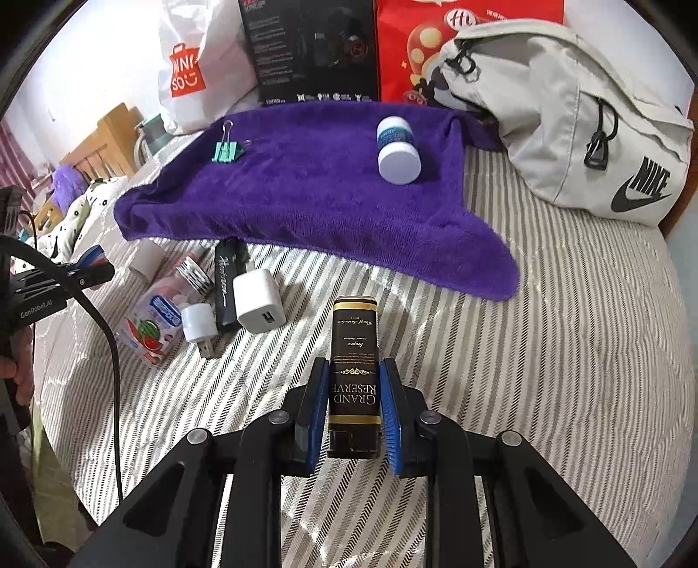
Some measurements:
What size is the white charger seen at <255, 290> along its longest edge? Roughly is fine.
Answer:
Best guess, 4 cm.
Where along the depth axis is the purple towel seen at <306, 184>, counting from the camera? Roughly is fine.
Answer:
Somewhere near 23 cm.
